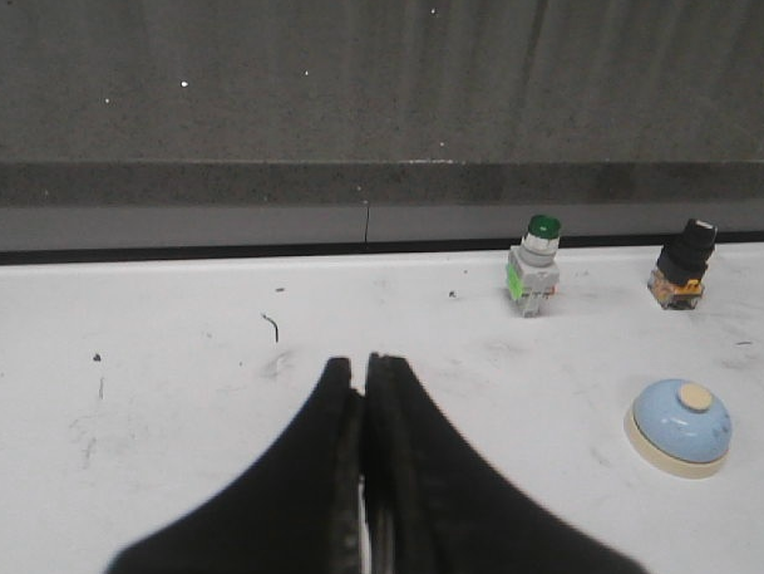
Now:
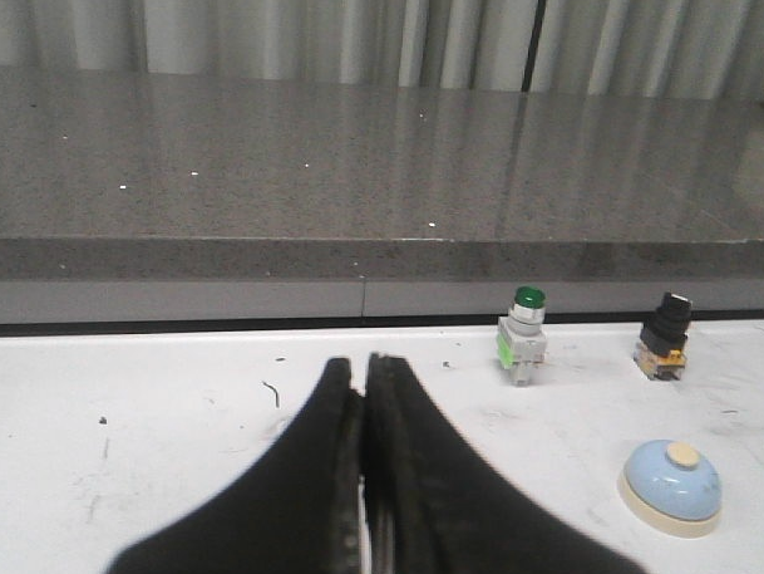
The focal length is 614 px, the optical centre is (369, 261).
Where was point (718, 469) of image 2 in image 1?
[729, 408]
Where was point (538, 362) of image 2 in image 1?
[549, 293]
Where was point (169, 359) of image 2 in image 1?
[166, 289]
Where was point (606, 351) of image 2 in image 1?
[620, 277]
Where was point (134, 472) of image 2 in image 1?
[132, 411]
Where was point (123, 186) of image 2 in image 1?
[107, 100]
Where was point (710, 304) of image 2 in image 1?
[734, 225]
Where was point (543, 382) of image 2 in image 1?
[552, 313]
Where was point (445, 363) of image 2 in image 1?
[451, 293]
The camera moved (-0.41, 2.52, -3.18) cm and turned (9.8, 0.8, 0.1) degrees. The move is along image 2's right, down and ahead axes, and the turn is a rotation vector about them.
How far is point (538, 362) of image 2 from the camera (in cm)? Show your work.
Match in image 1: (549, 293)
Lens distortion: small
Corrected for the turn = (549, 293) rotated by (-9.8, -0.8, -0.1) degrees = (544, 400)
Shift in y = 400 − 362 = 38 px
Pixels from centre = 400 − 261 = 139 px
Depth = (focal length × move down − pixels from centre × move ahead) ÷ shift = (614 × 2.52 − 139 × (-3.18)) ÷ 38 = (1547.28 − (-442.02)) ÷ 38 = 1989.3 ÷ 38 = 52.4 cm
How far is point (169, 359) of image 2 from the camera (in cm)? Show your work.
Match in image 1: (166, 289)
Lens distortion: small
Corrected for the turn = (166, 289) rotated by (-9.8, -0.8, -0.1) degrees = (152, 397)
Shift in y = 397 − 359 = 38 px
Pixels from centre = 397 − 261 = 136 px
Depth = (focal length × move down − pixels from centre × move ahead) ÷ shift = (614 × 2.52 − 136 × (-3.18)) ÷ 38 = (1547.28 − (-432.48)) ÷ 38 = 1979.76 ÷ 38 = 52.1 cm
